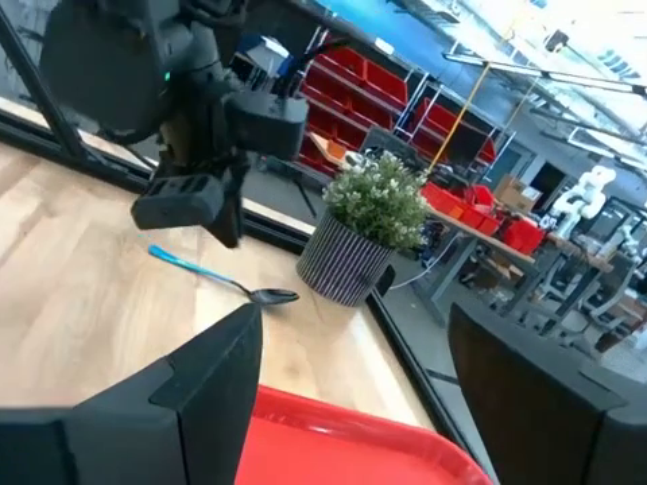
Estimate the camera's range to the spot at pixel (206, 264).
550 mm

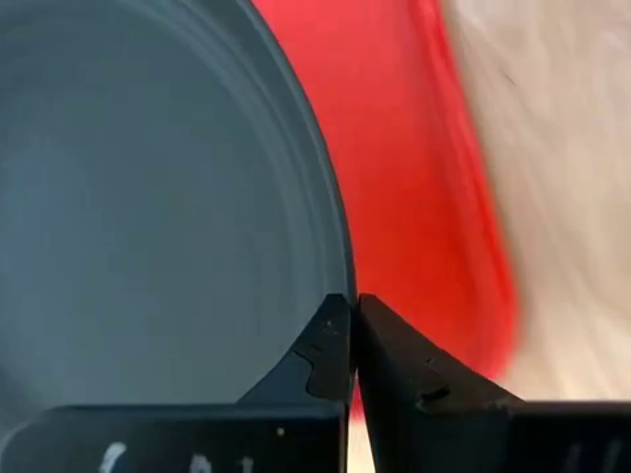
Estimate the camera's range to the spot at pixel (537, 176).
219 mm

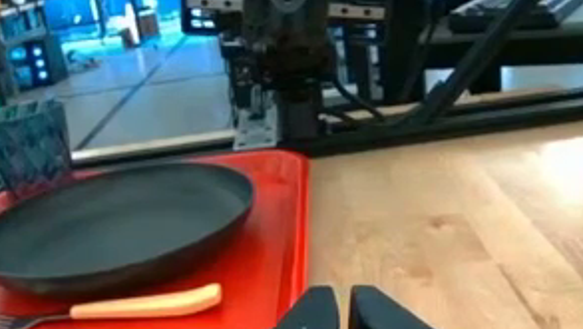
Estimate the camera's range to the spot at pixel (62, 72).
5402 mm

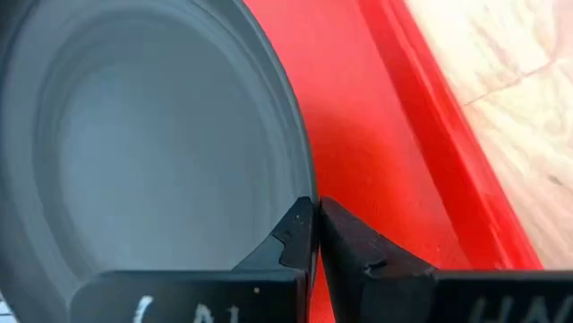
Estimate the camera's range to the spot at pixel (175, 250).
144 mm

